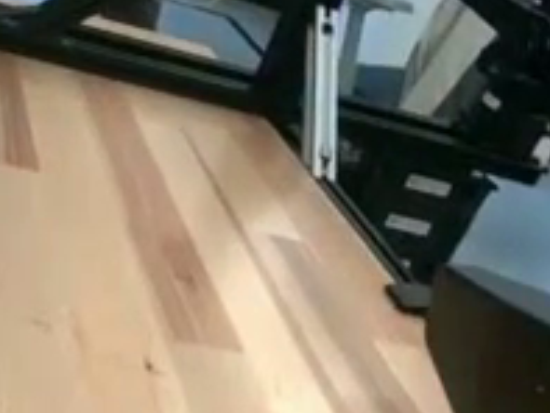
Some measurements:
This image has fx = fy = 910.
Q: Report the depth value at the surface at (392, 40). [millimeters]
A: 2561 millimeters
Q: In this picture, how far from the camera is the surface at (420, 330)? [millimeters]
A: 565 millimeters
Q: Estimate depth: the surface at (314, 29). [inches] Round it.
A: 31 inches
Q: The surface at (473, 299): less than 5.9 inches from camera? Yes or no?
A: Yes
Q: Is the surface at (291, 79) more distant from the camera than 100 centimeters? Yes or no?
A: No
